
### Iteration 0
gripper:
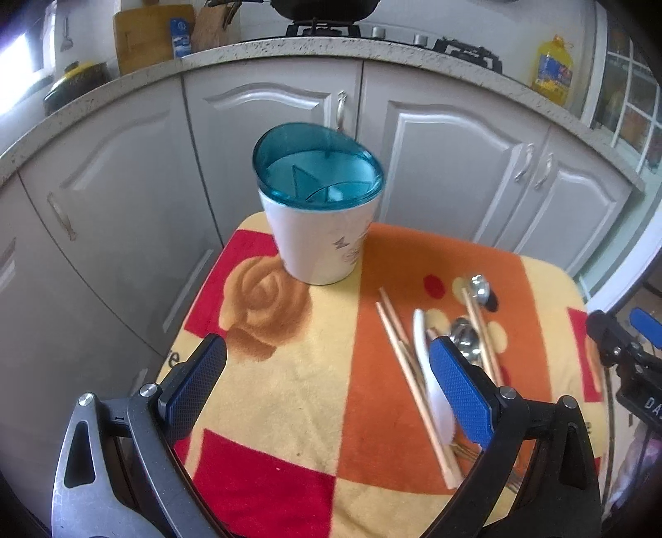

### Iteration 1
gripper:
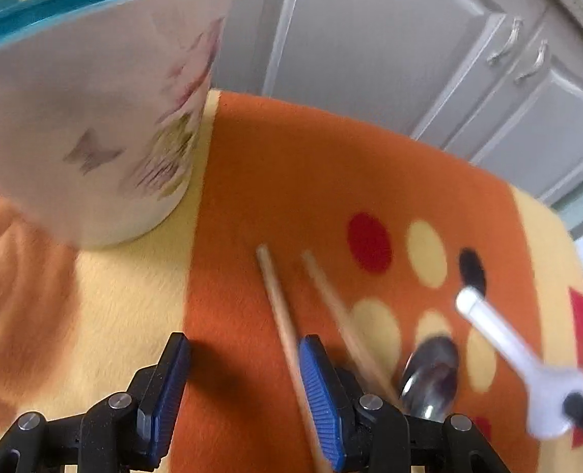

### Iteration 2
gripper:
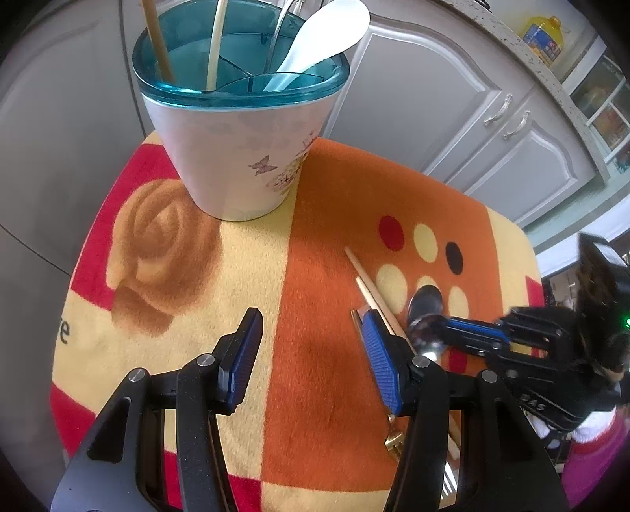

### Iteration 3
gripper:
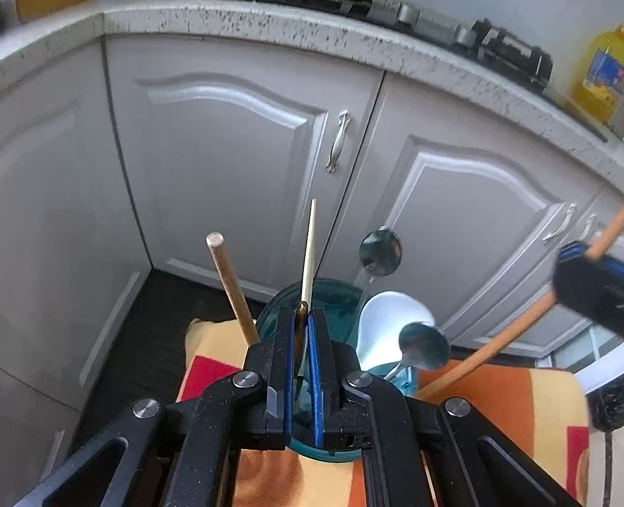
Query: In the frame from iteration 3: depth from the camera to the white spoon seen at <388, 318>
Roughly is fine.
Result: 213 mm
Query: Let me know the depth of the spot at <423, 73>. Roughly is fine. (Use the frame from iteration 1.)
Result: 425 mm
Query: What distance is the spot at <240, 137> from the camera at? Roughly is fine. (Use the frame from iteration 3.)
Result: 476 mm
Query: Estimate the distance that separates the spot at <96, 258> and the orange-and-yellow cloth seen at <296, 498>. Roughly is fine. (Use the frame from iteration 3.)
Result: 587 mm
